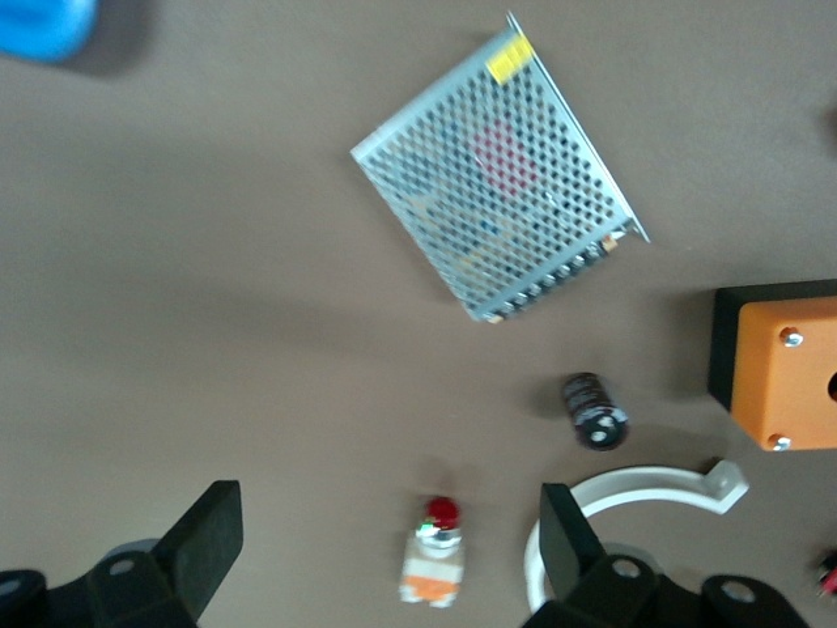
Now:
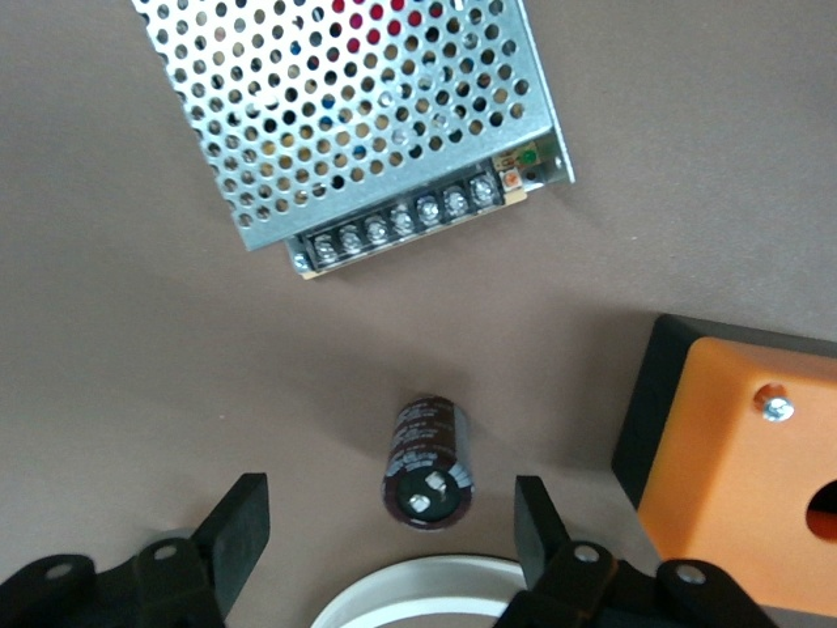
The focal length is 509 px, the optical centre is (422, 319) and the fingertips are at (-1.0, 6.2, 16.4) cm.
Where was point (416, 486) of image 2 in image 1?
[593, 426]
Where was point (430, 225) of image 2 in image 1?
[566, 277]
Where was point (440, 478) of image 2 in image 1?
[606, 419]
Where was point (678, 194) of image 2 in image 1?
[712, 216]
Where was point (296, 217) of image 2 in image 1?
[498, 297]
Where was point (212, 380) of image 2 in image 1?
[445, 396]
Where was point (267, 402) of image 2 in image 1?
[481, 401]
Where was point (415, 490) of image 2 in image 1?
[593, 429]
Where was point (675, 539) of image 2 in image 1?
[756, 423]
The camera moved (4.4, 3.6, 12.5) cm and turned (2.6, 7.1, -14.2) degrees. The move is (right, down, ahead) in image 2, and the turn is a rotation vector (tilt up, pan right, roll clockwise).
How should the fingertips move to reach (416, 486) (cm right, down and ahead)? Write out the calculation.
Match in image 1: (593, 426)
Lens distortion: small
Without the rotation = (593, 426) rotated by (-2.6, -7.1, 14.2) degrees = (494, 477)
Shift in x = 494 - 416 = 78 px
Pixels from centre = 494 - 422 = 72 px
Depth = (focal length * move right - pixels from centre * move ahead) / shift = (509 * 4.4 - 72 * 12.5) / 78 = (2239.6 - 900) / 78 = 1339.6 / 78 = 17.2 cm
Right of the camera = (x - centre x) * depth / focal length = (416 - 422) * 17.2 / 509 = -0.2 cm
Down from the camera = (y - centre y) * depth / focal length = (486 - 319) * 17.2 / 509 = 5.6 cm
Offset = (right, down, depth) - fingertips = (-0.2, 5.6, 17.2) - (-1.0, 6.2, 16.4) = (0.8, -0.6, 0.8) cm
Between the fingers? maybe
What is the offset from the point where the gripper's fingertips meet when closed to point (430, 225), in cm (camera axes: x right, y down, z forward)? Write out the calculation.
Match in image 1: (566, 277)
Lens distortion: small
Without the rotation = (566, 277) rotated by (-2.6, -7.1, 14.2) degrees = (503, 329)
Shift in y = 329 - 225 = 104 px
Pixels from centre = 329 - 319 = 10 px
Depth = (focal length * move down - pixels from centre * move ahead) / shift = (509 * 3.6 - 10 * 12.5) / 104 = (1832.4 - 125) / 104 = 1707.4 / 104 = 16.4 cm
Right of the camera = (x - centre x) * depth / focal length = (430 - 422) * 16.4 / 509 = 0.3 cm
Down from the camera = (y - centre y) * depth / focal length = (225 - 319) * 16.4 / 509 = -3.0 cm
Offset = (right, down, depth) - fingertips = (0.3, -3.0, 16.4) - (-1.0, 6.2, 16.4) = (1.3, -9.2, 0.0) cm
Between the fingers? no
